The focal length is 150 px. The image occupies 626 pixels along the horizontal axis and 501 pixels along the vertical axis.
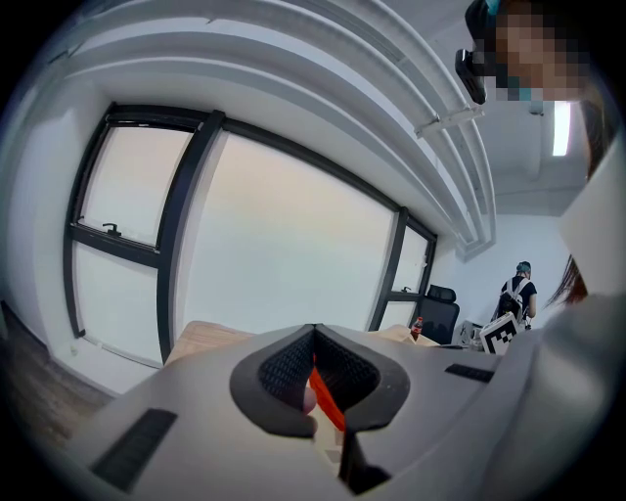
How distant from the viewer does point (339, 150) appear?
31.39 inches

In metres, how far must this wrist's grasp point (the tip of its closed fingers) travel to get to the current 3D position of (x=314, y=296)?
0.981

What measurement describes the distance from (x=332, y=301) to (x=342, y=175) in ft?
3.152

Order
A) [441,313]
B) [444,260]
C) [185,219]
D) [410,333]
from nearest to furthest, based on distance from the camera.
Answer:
[185,219] < [410,333] < [441,313] < [444,260]

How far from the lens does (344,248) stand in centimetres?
112.2

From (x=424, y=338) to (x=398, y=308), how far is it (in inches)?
29.29

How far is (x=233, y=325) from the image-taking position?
83.7 cm

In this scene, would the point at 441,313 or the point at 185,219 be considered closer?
the point at 185,219

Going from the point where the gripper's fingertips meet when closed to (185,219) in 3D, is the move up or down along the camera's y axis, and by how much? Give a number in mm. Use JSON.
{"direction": "up", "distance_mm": 232}

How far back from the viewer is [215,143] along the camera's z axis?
2.206 feet

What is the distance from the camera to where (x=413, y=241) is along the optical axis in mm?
1493

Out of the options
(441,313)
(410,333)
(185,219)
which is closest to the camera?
(185,219)

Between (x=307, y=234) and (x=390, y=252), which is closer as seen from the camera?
(x=307, y=234)

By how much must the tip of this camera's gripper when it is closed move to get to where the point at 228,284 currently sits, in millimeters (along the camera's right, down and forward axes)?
(-505, 138, 702)

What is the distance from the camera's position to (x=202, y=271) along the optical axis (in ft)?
2.453

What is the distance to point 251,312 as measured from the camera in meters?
0.879

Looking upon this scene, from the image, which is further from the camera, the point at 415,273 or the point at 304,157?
the point at 415,273

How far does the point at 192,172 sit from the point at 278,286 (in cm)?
82.4

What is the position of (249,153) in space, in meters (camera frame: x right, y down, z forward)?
(-0.379, -0.616, 0.776)

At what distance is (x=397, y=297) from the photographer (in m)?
1.427

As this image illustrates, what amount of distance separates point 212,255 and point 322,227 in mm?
723

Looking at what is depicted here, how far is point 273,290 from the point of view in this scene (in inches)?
36.36

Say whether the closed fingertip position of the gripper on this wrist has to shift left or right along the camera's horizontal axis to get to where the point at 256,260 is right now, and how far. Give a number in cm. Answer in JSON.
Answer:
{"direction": "left", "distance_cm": 33.9}

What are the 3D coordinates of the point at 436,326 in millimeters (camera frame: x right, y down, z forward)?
(1324, 781, 1186)

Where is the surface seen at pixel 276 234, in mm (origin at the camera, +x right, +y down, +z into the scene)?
(-217, -113, 899)

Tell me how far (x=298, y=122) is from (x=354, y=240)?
2.922 ft

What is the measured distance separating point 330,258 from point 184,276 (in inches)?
37.79
